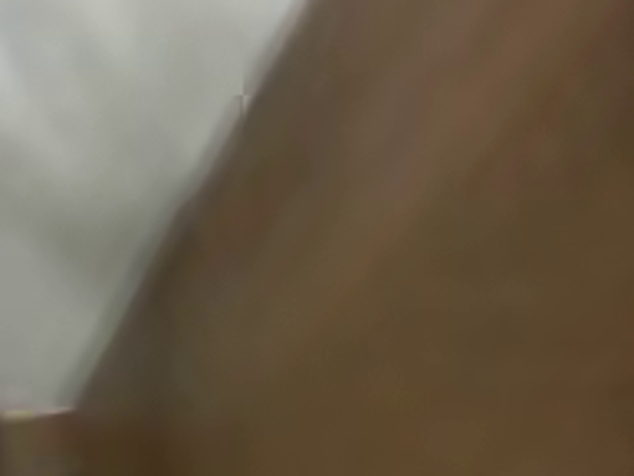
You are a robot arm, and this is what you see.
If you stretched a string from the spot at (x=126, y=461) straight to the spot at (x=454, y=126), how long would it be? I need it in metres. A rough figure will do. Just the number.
0.55
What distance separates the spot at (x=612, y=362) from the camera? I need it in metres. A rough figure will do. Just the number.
0.35
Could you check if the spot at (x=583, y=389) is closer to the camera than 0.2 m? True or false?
False.
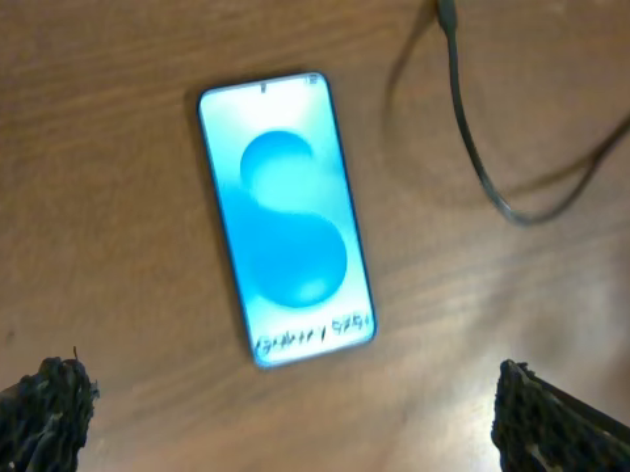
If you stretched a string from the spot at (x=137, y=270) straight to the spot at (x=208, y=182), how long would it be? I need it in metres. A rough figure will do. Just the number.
0.06
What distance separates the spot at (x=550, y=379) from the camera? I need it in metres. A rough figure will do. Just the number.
0.29
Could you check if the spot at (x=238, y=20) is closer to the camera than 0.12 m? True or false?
False.
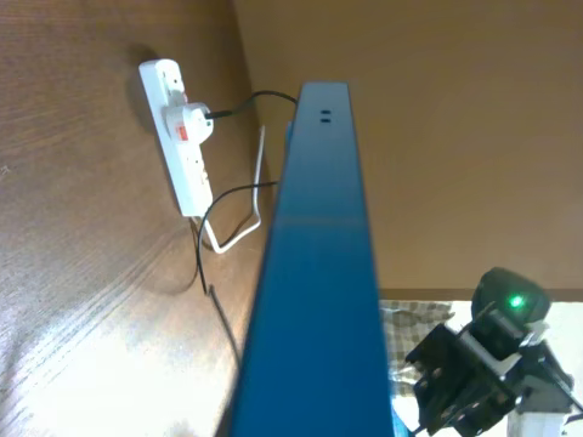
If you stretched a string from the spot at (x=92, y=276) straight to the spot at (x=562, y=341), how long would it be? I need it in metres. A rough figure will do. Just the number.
3.33
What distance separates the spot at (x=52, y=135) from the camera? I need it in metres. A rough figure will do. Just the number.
0.37
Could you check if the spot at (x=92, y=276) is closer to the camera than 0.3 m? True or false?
False.
